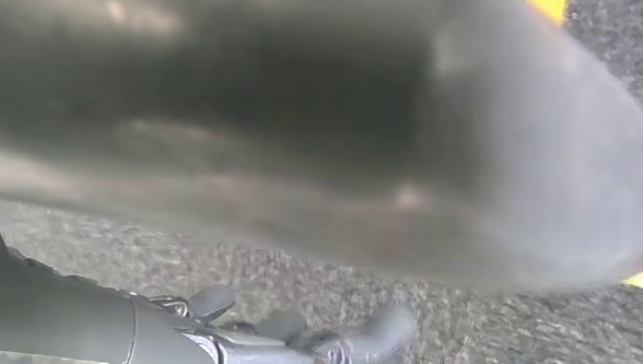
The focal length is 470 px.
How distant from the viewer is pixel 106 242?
0.845 metres

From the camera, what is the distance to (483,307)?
584 mm

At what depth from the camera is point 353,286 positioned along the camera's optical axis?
2.136ft

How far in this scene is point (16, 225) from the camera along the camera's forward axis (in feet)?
3.132

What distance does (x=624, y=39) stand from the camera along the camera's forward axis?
1.729ft

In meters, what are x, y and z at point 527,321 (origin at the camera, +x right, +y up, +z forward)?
(0.241, -0.165, 0.564)

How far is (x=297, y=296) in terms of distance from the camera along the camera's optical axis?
68.6cm

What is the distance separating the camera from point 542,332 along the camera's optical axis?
21.98 inches

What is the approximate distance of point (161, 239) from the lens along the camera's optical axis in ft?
2.598

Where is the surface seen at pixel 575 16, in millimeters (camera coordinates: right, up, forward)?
(277, 181, 545)

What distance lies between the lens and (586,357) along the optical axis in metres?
0.540

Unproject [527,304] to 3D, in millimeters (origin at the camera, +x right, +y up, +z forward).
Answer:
(241, -144, 565)
